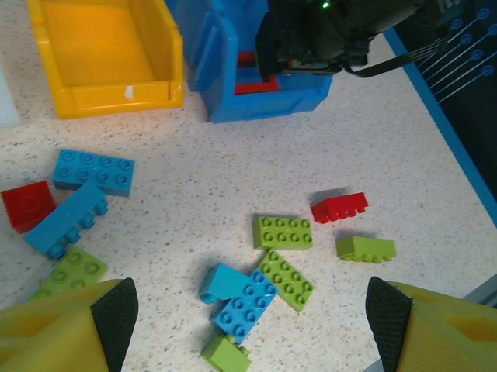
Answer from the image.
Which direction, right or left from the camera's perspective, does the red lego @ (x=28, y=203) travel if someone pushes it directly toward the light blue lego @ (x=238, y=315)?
right
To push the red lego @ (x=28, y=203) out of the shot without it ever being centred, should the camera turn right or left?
right
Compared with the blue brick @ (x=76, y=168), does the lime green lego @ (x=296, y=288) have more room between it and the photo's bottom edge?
no
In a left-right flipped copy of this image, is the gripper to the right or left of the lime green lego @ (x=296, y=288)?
right
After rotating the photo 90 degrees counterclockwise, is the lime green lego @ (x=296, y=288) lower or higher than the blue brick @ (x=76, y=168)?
higher
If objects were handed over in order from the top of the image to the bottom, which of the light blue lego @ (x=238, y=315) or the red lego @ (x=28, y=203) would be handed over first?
the red lego
